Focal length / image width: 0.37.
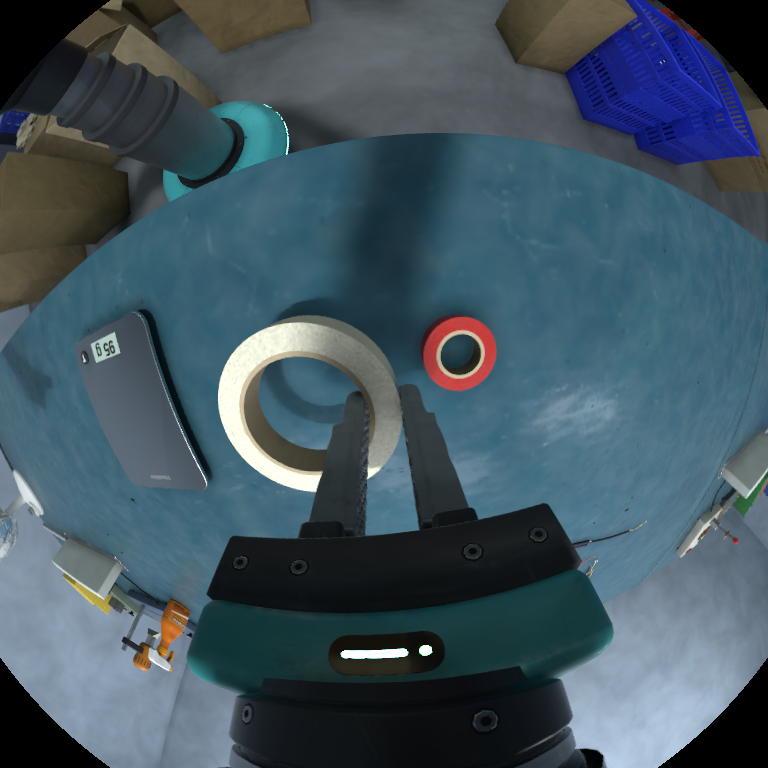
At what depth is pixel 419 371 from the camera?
0.248 meters

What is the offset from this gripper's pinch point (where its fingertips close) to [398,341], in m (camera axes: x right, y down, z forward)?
(0.012, -0.046, 0.069)

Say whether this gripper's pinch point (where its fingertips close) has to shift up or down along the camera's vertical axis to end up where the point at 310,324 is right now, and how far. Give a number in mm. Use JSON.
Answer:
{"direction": "up", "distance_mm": 40}

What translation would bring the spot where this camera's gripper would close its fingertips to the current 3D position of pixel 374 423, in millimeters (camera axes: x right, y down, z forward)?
(-5, 12, -9)

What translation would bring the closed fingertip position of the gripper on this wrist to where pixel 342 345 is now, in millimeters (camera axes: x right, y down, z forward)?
(-21, -29, -26)

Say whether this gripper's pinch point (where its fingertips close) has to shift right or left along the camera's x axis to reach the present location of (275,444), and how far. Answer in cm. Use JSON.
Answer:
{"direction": "left", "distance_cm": 7.3}

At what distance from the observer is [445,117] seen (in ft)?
2.257

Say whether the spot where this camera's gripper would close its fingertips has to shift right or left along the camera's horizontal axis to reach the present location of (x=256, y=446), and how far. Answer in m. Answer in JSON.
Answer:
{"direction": "left", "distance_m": 0.081}

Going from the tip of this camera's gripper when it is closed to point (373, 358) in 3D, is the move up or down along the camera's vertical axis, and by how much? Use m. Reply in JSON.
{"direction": "up", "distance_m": 0.023}

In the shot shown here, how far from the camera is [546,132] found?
2.231ft

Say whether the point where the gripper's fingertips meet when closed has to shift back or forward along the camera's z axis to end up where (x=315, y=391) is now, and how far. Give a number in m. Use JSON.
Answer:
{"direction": "forward", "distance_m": 0.085}

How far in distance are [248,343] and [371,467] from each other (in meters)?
0.103

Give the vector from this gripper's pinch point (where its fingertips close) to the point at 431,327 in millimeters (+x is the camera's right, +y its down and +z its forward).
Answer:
(38, -55, 56)

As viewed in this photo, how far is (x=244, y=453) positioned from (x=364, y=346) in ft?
0.349

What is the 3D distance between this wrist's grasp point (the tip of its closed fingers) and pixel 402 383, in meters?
0.086

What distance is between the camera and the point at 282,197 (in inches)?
7.40

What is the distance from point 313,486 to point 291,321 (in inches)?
4.22

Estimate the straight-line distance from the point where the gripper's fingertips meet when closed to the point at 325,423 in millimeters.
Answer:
115

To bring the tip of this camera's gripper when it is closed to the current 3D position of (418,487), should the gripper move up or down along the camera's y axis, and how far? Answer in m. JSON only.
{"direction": "down", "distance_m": 0.023}

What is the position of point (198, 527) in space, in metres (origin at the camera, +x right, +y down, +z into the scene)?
(-0.286, 0.222, 0.334)
